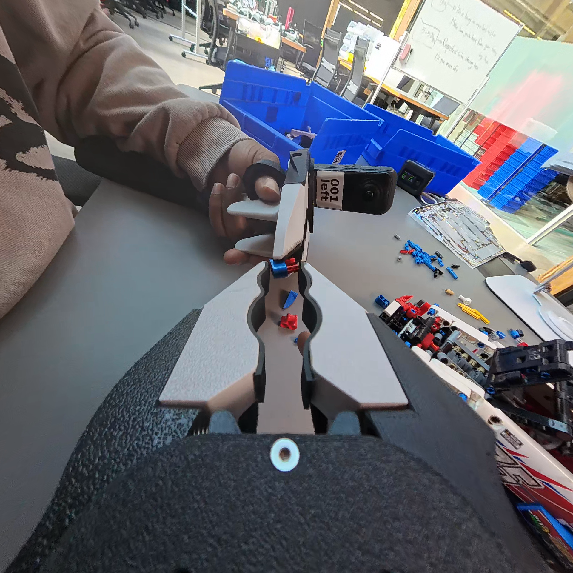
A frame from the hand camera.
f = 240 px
depth from camera for the blue wedge at (289, 299)
(Unit: inches) Number only.
Answer:
9.1
Let me know the depth of the table at (124, 263). (Unit: inches) Number only.
Answer:
8.0
For this image, is the instruction sheet at (459, 232) less than 9 inches away from the camera? Yes or no?
Answer:
no
how far away is the partly built lego car at (459, 350) from the spot at pixel (169, 221)
(Unit: inches) Number only.
Answer:
12.3
